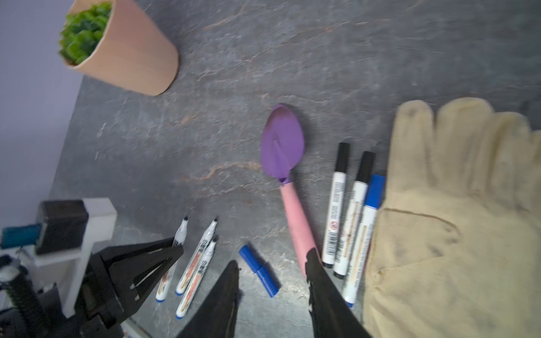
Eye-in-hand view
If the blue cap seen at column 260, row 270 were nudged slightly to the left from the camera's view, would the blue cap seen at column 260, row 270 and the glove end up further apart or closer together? further apart
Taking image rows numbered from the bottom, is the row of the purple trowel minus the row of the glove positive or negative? positive
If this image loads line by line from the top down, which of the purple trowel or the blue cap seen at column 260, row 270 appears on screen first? the purple trowel
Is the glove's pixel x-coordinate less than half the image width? no
